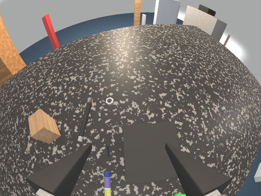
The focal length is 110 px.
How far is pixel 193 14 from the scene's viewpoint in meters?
0.919

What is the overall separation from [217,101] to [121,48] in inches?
17.31

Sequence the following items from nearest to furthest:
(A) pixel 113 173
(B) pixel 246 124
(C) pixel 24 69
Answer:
(A) pixel 113 173 → (B) pixel 246 124 → (C) pixel 24 69

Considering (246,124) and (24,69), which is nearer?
(246,124)

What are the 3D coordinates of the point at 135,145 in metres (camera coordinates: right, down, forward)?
(0.008, 0.076, 0.157)

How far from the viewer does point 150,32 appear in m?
0.541

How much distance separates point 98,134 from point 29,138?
0.797ft

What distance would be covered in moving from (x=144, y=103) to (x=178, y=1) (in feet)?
5.905

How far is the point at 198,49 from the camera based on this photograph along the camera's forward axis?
468 mm

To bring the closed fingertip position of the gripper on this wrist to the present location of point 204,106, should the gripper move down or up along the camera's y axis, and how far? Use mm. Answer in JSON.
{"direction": "up", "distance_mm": 28}

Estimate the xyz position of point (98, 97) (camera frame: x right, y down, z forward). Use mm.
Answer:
(-89, -3, 287)

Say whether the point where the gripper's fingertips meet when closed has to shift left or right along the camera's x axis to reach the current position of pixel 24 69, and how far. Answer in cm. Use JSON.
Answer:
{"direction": "left", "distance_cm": 61.9}

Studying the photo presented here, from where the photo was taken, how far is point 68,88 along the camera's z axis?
11.85 inches

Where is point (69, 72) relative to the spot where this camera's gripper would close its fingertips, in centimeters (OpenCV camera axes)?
(-22.5, -14.8, 23.4)

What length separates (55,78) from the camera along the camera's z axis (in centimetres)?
32.6

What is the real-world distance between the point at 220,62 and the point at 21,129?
0.960 metres

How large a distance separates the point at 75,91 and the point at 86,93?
0.128ft

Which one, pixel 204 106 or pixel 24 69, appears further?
pixel 24 69

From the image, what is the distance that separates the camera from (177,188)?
6.25 inches

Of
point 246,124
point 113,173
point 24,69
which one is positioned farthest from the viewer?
point 24,69

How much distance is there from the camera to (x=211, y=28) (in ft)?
2.698

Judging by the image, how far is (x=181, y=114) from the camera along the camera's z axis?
0.861 feet

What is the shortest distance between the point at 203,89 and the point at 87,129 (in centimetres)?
38.8

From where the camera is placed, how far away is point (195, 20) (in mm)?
954

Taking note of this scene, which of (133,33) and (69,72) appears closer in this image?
(69,72)

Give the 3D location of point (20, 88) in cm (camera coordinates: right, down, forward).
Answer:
(-52.5, -4.4, 30.2)

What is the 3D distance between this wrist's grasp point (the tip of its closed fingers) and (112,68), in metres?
0.297
